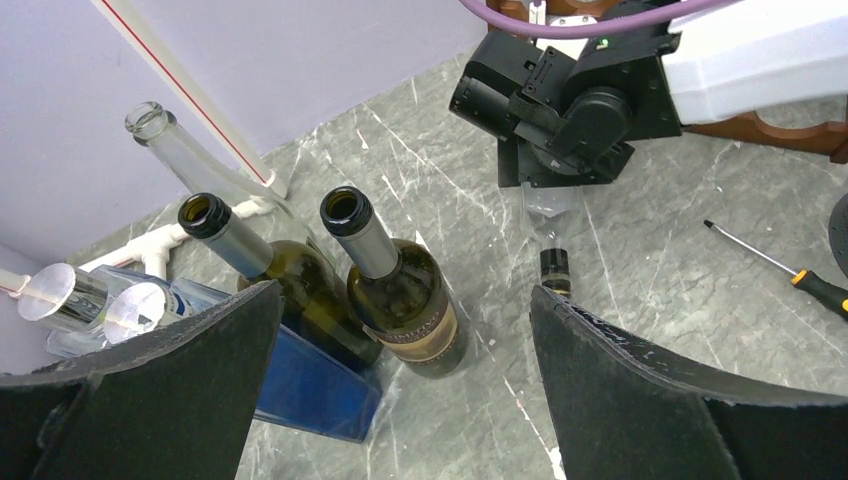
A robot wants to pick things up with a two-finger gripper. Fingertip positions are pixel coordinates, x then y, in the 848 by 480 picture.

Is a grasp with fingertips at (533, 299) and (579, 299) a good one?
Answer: No

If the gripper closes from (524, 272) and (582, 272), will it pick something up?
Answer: Yes

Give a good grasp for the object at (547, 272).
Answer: [[531, 275], [575, 273]]

